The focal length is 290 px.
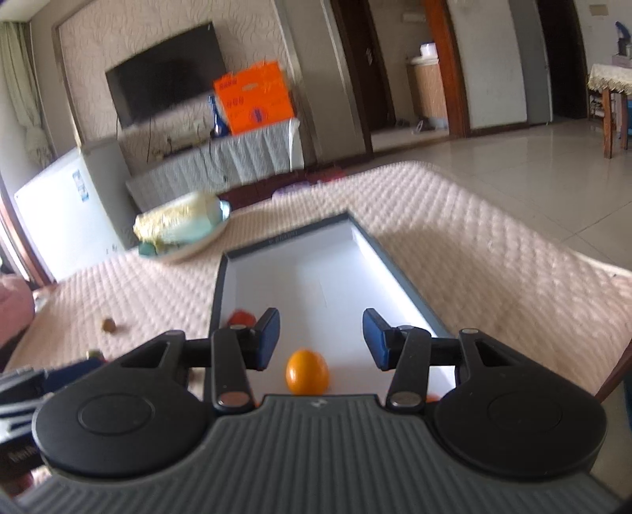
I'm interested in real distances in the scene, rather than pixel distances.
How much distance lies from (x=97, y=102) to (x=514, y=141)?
140.71 inches

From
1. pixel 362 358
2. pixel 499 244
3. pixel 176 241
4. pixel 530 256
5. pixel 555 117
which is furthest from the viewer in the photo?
pixel 555 117

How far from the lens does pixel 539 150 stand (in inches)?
71.65

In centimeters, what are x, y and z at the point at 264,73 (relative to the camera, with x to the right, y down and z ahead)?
(-32.2, -96.8, 145.9)

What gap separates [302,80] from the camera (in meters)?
1.88

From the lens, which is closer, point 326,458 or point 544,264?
point 326,458

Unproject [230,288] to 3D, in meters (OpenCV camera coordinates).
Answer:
(-0.106, 0.053, 0.334)

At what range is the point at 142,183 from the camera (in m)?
1.67

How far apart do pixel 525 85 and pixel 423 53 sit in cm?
117.8

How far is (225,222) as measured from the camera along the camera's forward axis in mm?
496

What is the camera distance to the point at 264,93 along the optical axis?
1.54 m

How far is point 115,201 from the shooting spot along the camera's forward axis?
160.9cm

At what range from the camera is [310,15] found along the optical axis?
1660 mm

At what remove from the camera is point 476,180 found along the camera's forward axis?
1604mm

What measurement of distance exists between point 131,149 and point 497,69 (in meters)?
3.26

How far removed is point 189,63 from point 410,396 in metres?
2.26

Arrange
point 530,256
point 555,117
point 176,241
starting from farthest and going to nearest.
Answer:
point 555,117
point 176,241
point 530,256

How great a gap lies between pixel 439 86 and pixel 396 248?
2926 millimetres

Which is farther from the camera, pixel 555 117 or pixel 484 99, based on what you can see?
pixel 555 117

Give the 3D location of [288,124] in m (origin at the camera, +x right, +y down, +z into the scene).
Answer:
(-0.189, -0.705, 1.641)

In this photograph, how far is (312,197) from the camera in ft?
1.85

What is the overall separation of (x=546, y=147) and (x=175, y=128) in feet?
9.97

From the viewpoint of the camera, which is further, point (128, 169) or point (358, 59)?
point (358, 59)
